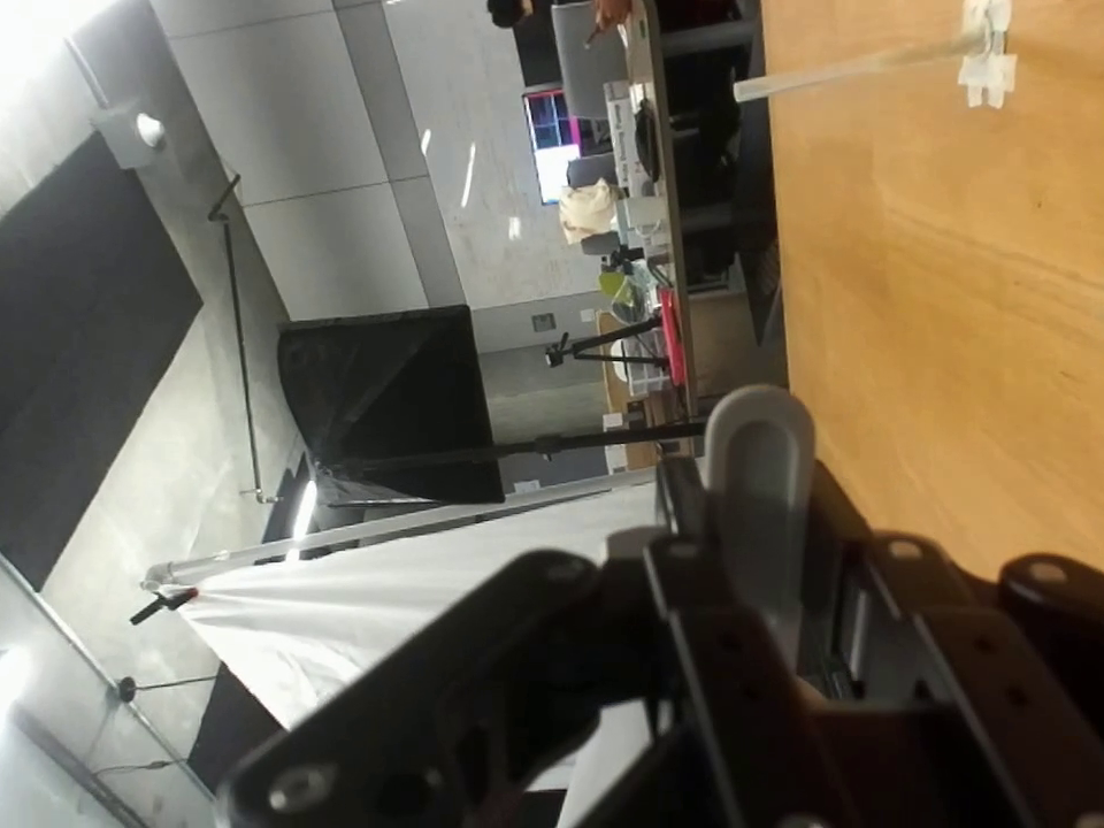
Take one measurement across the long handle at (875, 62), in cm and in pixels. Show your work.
True size ≈ 9.9 cm
Endpoints: (734, 92), (986, 39)
Apparent size = √((986 − 734)² + (92 − 39)²) = 258 px
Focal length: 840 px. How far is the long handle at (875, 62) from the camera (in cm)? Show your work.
Distance = focal length × true size / apparent size = 840 × 9.9 / 258 = 32.2 cm
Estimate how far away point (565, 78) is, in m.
3.264
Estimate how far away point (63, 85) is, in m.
3.461
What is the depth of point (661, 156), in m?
2.199
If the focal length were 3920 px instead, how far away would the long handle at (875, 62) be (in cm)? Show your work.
Distance = focal length × true size / apparent size = 3920 × 9.9 / 258 = 150.4 cm
